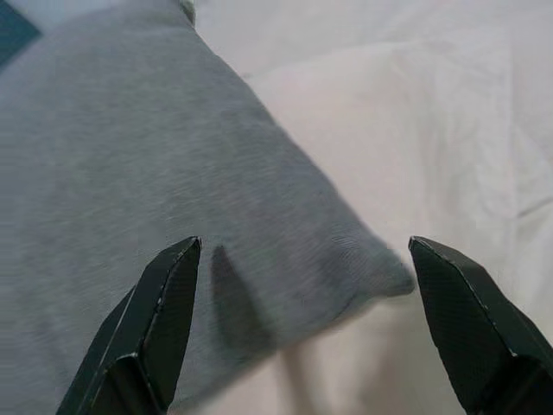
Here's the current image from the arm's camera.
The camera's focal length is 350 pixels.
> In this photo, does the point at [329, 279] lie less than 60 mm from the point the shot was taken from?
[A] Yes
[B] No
B
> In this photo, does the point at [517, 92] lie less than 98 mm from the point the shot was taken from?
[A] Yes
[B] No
B
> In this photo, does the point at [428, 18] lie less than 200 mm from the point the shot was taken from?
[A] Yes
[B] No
B
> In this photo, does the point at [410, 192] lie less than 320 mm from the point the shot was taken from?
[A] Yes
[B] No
A
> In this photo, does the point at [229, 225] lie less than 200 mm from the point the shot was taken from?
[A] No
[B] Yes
B
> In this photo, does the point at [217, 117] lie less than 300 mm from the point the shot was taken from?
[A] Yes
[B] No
A
